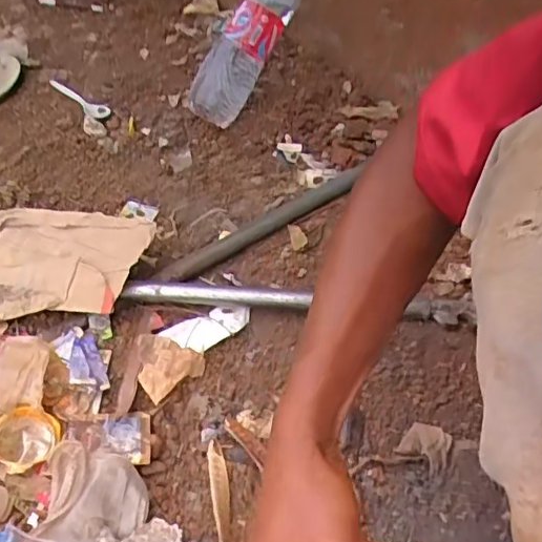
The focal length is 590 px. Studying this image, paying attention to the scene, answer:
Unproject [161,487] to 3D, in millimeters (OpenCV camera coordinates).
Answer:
(-107, 212, 578)

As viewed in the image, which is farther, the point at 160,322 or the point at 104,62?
the point at 104,62

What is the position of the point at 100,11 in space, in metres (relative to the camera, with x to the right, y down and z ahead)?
(-0.357, -0.544, 1.237)

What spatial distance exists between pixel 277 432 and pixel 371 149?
2.145 feet

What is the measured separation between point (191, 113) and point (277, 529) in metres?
0.777

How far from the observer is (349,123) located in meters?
0.959

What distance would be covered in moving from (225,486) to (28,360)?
24.6 cm

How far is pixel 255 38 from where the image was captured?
93.2 centimetres

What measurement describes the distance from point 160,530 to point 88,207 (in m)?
0.486

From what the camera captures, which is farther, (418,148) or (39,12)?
(39,12)

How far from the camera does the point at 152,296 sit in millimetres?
699

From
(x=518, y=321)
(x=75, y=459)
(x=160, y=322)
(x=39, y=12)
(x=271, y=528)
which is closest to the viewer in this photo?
(x=518, y=321)

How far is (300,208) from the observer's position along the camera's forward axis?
82.5 centimetres

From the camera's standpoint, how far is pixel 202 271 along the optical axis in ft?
2.422

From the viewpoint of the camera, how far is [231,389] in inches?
25.33

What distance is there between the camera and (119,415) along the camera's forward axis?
623 mm

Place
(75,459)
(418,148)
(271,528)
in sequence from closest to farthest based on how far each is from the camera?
(271,528), (418,148), (75,459)

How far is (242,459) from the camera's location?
0.584 meters

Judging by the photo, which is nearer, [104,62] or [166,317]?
[166,317]

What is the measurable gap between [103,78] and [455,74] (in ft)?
2.753

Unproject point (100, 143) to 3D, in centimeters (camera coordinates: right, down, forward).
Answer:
(-27.4, -20.5, 95.1)

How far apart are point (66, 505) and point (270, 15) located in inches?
29.11

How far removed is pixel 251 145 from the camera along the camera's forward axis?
0.930 meters
